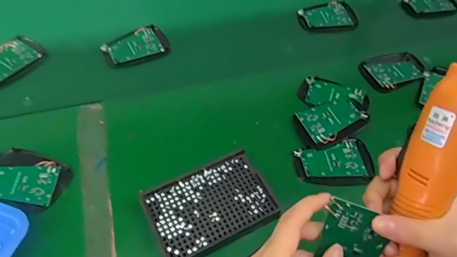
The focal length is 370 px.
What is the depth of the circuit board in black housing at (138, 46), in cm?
56.1
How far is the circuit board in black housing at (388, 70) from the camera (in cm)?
55.3
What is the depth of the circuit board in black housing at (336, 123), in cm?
48.6
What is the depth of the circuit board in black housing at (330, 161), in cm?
46.1
